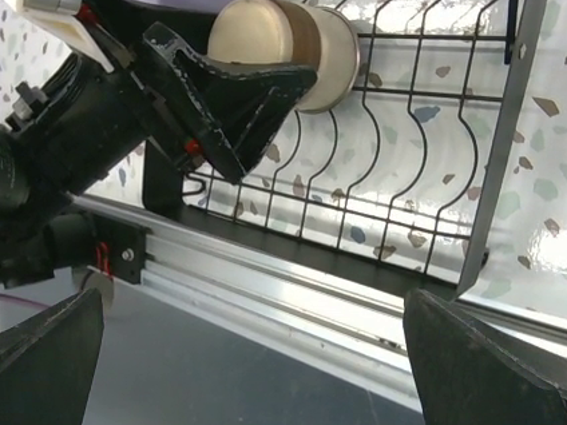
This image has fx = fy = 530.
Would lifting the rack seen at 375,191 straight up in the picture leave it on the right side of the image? yes
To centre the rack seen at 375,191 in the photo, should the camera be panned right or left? right
